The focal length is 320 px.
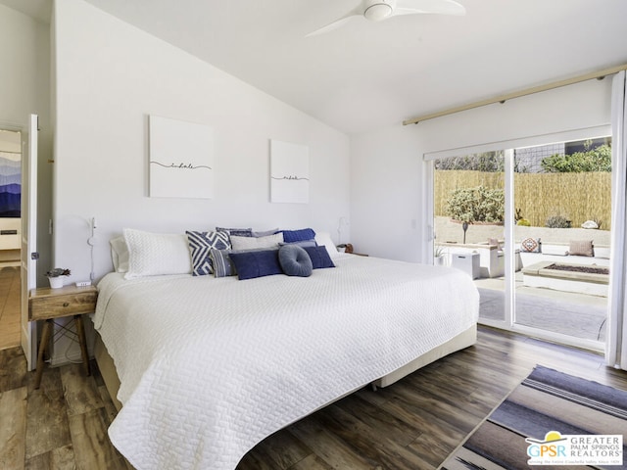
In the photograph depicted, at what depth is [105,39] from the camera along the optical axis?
279cm

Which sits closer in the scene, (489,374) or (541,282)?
(489,374)

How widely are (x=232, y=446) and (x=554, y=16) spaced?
3.29m

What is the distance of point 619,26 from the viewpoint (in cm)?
228

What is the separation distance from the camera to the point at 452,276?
265 cm

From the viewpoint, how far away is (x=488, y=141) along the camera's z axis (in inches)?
133

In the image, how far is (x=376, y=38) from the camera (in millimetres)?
2719

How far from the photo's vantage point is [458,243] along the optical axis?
3.84m

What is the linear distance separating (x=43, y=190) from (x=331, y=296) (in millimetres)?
3005

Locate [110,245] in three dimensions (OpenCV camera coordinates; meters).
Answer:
(-1.80, 0.09, 2.86)

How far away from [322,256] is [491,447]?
5.93ft

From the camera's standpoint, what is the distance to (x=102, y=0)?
2.64m

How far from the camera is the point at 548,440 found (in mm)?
1731

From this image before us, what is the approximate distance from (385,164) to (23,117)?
394 cm

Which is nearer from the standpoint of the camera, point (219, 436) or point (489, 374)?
point (219, 436)

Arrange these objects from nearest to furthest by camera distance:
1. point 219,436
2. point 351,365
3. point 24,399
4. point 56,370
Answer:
point 219,436, point 351,365, point 24,399, point 56,370

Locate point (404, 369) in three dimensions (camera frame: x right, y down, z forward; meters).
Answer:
(0.64, 0.95, 2.26)

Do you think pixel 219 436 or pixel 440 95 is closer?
pixel 219 436

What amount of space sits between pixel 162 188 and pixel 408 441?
9.31 ft

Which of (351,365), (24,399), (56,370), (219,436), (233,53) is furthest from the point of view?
(233,53)

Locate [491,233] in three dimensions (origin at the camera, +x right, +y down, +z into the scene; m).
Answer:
(1.96, -0.02, 3.55)

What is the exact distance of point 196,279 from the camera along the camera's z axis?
8.13 feet

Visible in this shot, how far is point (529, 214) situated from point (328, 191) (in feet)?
8.00
